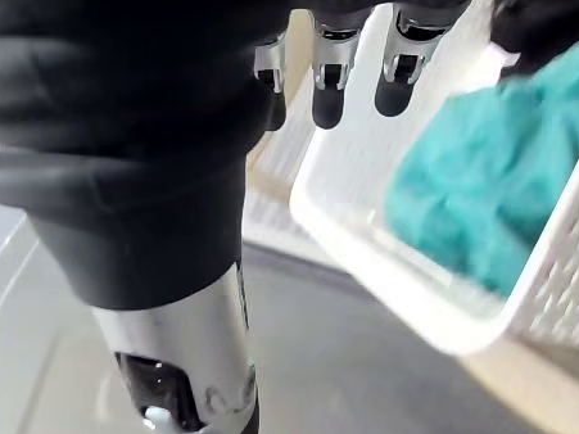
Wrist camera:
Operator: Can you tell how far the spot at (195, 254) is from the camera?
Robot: Roughly 6.2 centimetres
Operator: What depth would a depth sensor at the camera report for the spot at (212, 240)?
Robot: Roughly 6.3 centimetres
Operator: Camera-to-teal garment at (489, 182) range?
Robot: Roughly 28.4 centimetres
